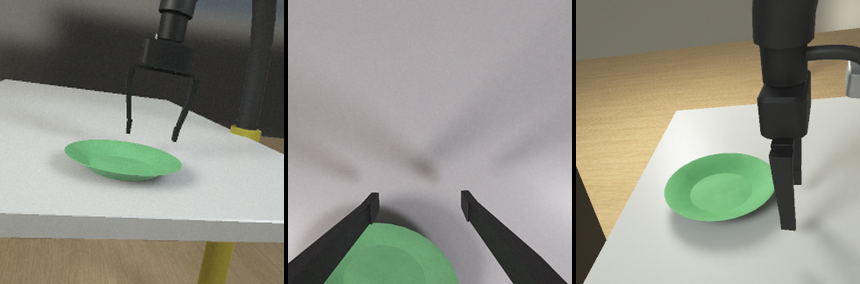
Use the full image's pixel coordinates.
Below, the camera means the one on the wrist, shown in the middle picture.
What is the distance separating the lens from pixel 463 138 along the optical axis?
0.632ft

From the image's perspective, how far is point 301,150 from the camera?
195mm

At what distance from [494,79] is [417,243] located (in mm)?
197

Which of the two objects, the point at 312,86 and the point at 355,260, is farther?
the point at 355,260

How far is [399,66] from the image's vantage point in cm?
18.4

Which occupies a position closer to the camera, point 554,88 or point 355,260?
point 554,88

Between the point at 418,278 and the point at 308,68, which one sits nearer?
the point at 308,68

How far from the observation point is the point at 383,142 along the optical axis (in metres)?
0.194

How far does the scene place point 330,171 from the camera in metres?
0.198

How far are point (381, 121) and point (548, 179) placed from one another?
19.9 cm

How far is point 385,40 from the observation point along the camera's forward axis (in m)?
0.180

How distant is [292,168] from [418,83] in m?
0.175

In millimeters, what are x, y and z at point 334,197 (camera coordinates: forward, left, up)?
(202, 112, -64)

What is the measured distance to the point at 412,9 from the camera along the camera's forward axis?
0.176 meters

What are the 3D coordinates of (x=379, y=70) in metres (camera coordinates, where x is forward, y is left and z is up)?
(0.184, 0.054, 0.077)

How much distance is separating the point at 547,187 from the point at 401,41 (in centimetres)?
22.9

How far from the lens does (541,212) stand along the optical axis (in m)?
0.203
